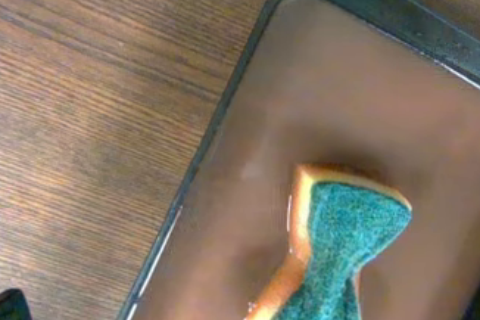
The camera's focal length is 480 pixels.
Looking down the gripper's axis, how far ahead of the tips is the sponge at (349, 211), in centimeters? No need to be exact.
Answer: Still 11 centimeters.
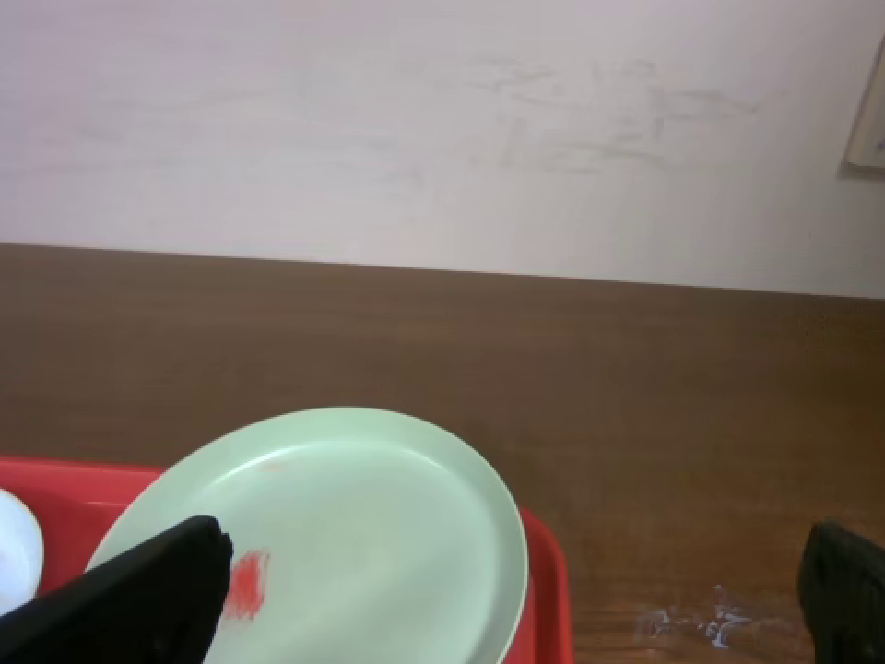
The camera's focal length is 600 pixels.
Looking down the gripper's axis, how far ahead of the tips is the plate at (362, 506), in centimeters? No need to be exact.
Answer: Still 17 centimeters.
